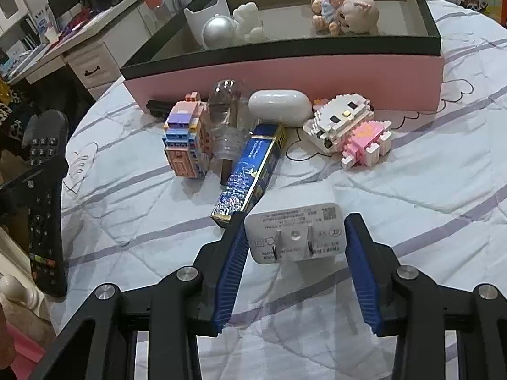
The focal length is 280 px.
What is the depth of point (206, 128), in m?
0.188
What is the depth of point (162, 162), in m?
0.212
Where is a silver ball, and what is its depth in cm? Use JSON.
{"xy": [220, 29], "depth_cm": 26.5}
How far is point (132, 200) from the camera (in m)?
0.192
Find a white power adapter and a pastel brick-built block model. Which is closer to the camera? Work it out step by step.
White power adapter: at (294, 221), depth ≈ 10.9 cm
Pastel brick-built block model: at (186, 139), depth ≈ 16.7 cm
Depths: 10.9 < 16.7
Closer: white power adapter
